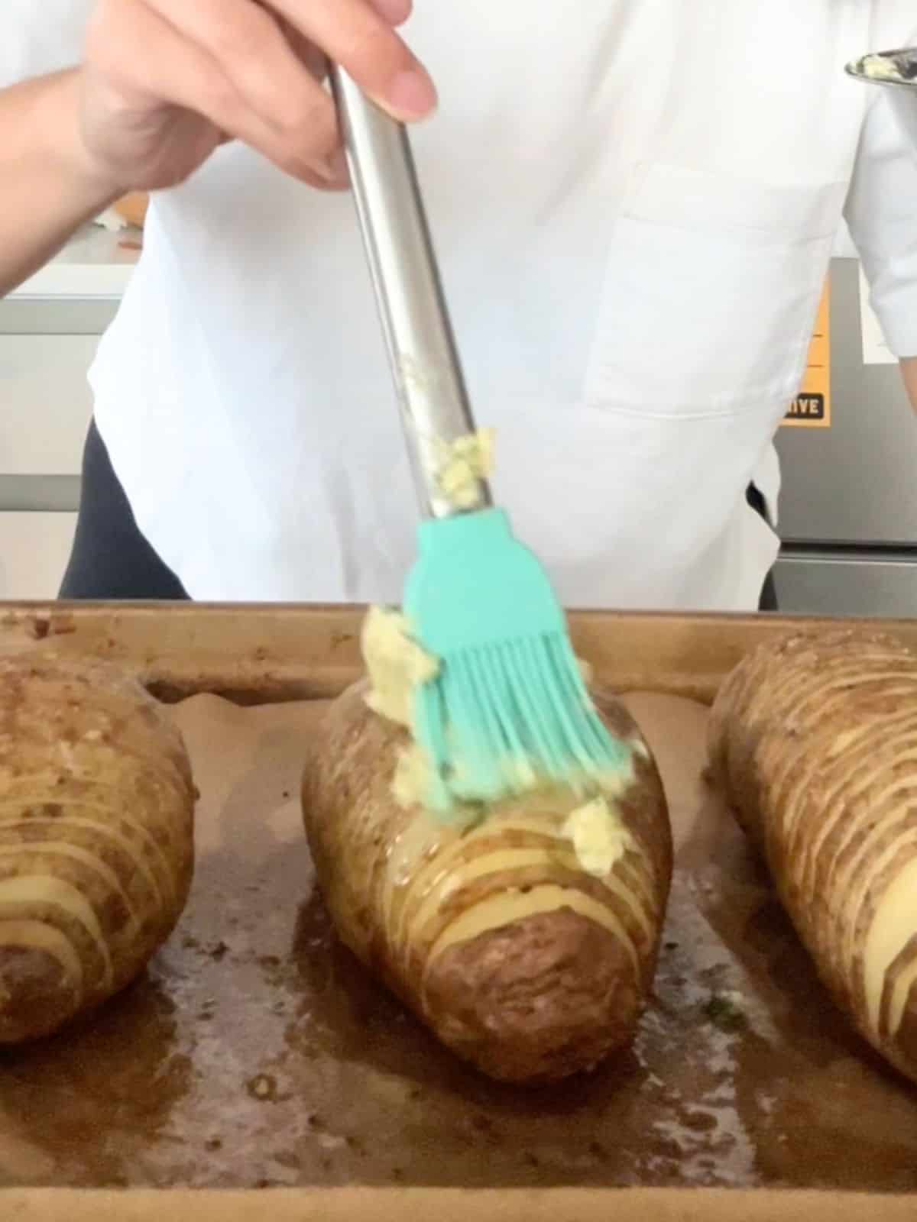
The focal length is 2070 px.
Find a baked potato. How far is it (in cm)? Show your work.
Location: (493, 901)
Edge pixels: (306, 773), (643, 1000)
Span in pixels = sqrt((643 - 306)**2 + (1000 - 773)**2) = 406 px
Real span ~ 9.2 cm
Distance = focal length * real span / span in pixels = 2070 * 9.2 / 406 = 46.9 cm
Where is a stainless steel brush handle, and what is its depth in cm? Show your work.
Location: (407, 289)
Edge pixels: (341, 69), (452, 512)
Span in pixels = sqrt((452 - 341)**2 + (512 - 69)**2) = 457 px
Real span ~ 9.8 cm
Distance = focal length * real span / span in pixels = 2070 * 9.8 / 457 = 44.4 cm
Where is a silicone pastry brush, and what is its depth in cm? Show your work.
Location: (466, 549)
Edge pixels: (344, 72), (527, 787)
Span in pixels = sqrt((527 - 344)**2 + (787 - 72)**2) = 738 px
Real span ~ 15.8 cm
Distance = focal length * real span / span in pixels = 2070 * 15.8 / 738 = 44.3 cm
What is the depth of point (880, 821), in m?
0.48
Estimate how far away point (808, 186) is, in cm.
64.3
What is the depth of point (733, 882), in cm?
55.5
